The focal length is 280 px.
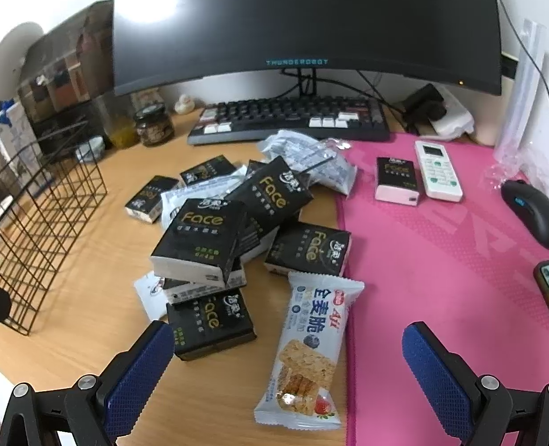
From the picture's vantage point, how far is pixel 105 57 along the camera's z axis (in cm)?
41.1

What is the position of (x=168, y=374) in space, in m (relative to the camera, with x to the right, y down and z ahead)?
(-0.084, 0.115, 0.179)

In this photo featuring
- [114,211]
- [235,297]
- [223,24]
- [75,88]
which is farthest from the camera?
[75,88]

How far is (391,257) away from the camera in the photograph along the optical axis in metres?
0.233

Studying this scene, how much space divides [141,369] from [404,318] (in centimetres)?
18.9

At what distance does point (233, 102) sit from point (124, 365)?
0.466 m

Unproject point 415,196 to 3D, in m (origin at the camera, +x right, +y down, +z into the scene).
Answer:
(0.149, -0.030, 0.266)

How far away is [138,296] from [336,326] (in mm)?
182

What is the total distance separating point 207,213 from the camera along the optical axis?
18.1cm

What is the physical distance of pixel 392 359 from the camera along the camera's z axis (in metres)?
0.169

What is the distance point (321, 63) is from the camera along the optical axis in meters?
0.286

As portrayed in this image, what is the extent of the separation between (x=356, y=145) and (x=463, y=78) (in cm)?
18.4

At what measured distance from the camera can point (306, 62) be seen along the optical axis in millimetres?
289

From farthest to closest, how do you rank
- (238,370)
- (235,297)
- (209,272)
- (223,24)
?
(223,24), (235,297), (238,370), (209,272)

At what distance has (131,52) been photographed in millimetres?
308

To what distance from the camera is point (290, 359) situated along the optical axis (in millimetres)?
159

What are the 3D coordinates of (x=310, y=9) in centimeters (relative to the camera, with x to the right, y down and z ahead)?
(3.8, -25.4, 25.2)

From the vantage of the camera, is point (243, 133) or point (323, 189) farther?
point (243, 133)

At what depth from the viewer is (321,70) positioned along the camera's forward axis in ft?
1.501

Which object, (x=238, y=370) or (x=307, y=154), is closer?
(x=238, y=370)

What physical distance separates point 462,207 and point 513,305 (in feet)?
0.431

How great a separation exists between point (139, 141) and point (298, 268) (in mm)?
431

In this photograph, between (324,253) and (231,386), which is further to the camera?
(324,253)
